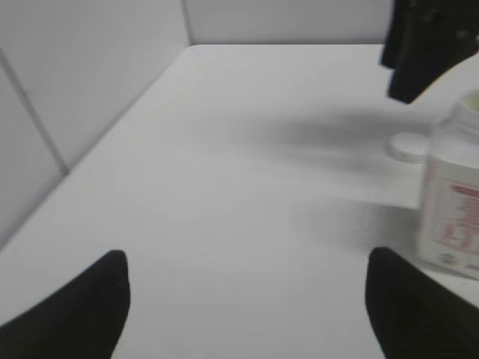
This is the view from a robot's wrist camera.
To keep clear of the round white cap at <408, 147>, which way should the gripper head, right or left, from the camera's view? Return JSON.
Answer: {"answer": "left"}
In a horizontally flipped, selfie-style version of this photo, is the bottle at <453, 181> on the left or right? Return JSON.
Answer: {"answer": "left"}
